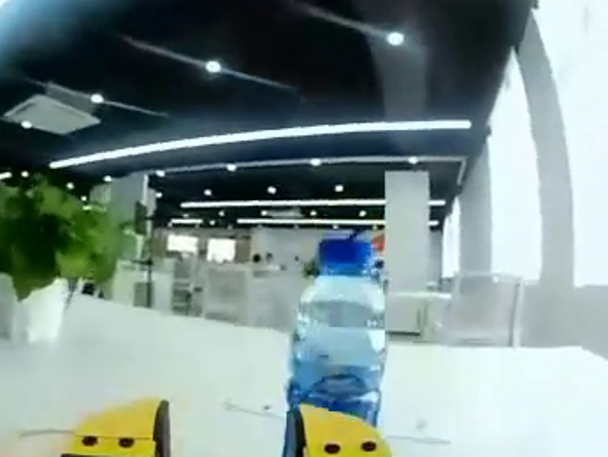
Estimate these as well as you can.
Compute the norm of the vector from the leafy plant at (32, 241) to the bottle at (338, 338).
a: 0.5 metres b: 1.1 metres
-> a: 0.5 metres
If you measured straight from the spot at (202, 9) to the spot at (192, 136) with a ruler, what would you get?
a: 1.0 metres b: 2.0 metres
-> b: 2.0 metres
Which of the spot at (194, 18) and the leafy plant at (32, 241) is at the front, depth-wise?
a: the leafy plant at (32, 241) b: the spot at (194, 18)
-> a: the leafy plant at (32, 241)
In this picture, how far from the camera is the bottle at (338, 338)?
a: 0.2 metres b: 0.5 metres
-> a: 0.2 metres
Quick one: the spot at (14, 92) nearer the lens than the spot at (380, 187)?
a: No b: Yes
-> b: Yes
